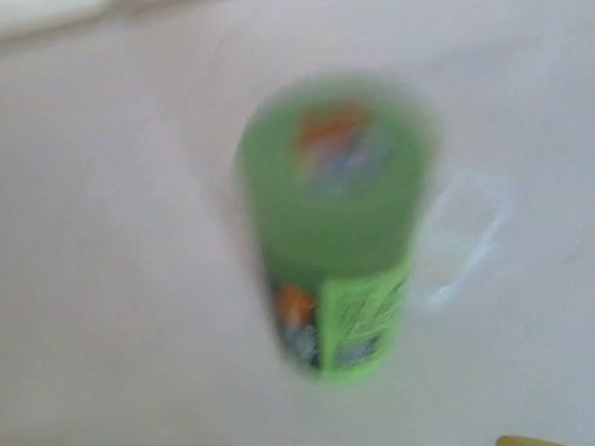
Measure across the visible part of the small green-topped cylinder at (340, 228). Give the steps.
Physical size ≈ 4.5 cm
Opposite edges: (257, 243), (419, 215)
Apparent size = sqrt((419 - 257)^2 + (243 - 215)^2) = 164 px
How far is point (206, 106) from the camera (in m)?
0.306
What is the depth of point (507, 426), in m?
0.183
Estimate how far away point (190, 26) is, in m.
0.355
